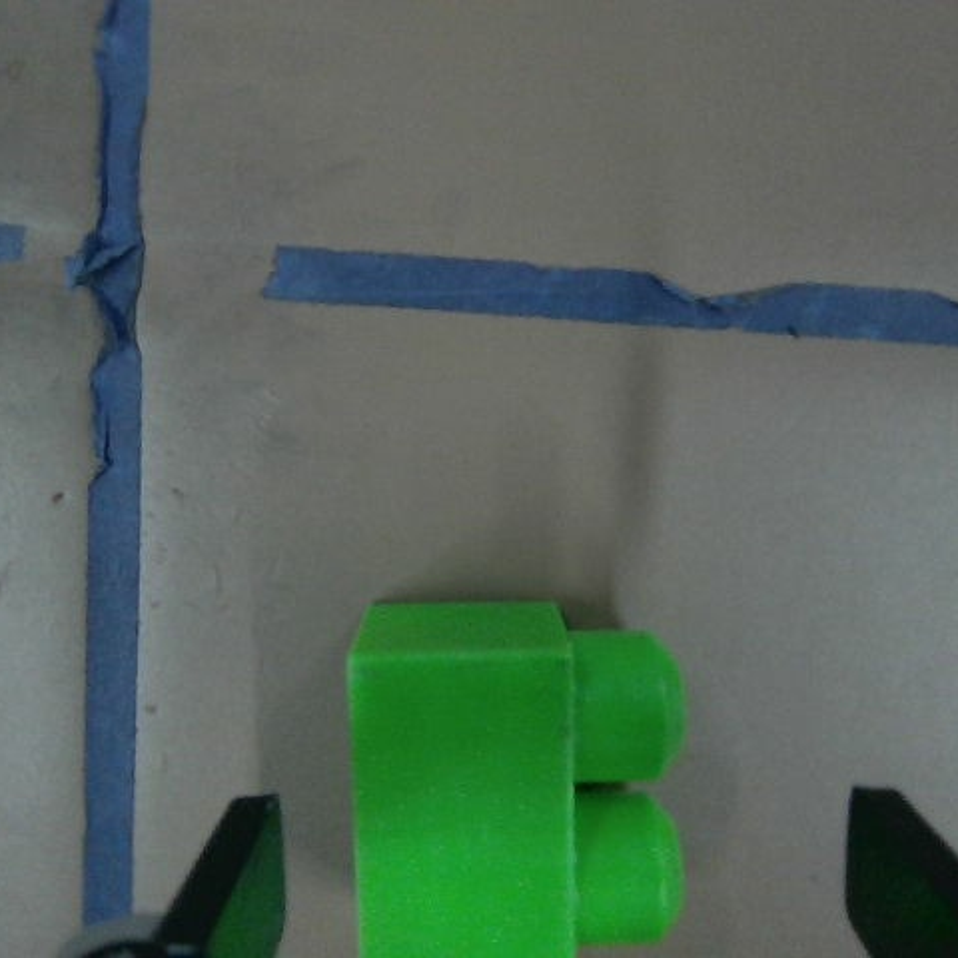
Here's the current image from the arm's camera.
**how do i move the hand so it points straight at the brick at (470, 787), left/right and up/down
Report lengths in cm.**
Just 1.5cm to the left and 0.5cm up.

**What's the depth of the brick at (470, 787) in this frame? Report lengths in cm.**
Maybe 15.8cm.

